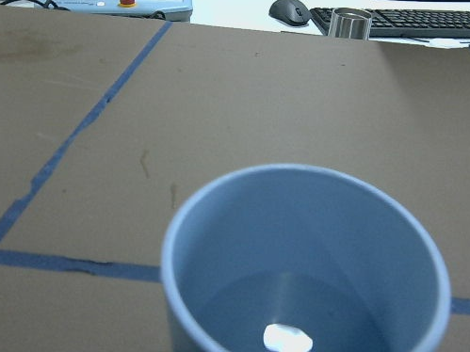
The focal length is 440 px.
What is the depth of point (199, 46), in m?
0.520
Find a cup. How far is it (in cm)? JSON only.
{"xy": [287, 257], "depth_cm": 17.2}
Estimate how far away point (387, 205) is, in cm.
14.2
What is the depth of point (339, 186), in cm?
15.2
